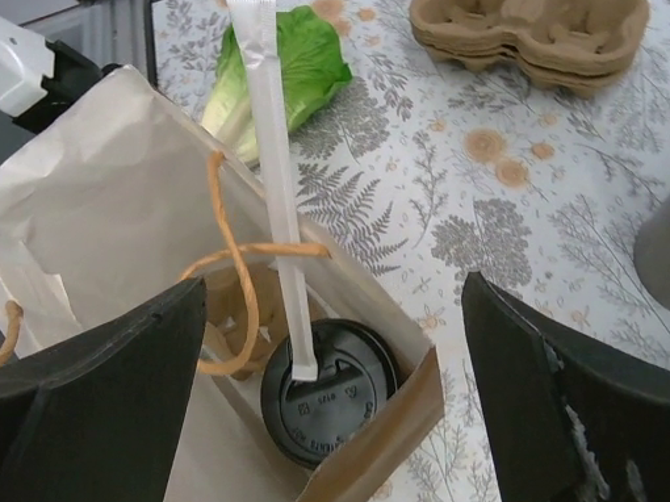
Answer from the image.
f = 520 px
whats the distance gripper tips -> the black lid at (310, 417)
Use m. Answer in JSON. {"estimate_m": 0.185}
